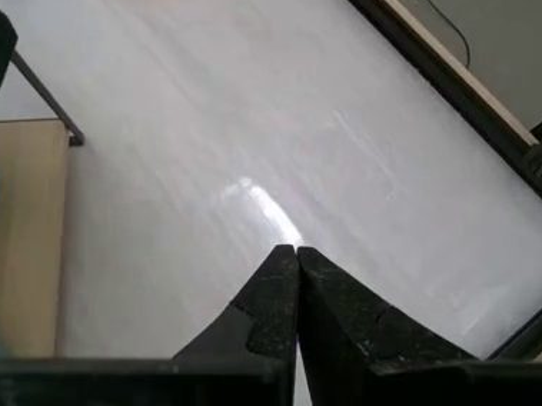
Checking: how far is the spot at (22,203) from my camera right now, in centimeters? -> Roughly 41.2 centimeters.
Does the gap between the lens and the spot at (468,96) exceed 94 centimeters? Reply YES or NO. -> NO
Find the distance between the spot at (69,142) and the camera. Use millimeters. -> I'd estimate 470 millimeters.
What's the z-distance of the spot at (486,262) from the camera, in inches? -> Around 17.8 inches.
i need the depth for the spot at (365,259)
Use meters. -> Close to 0.453 meters.
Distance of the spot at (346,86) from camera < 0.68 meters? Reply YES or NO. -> YES
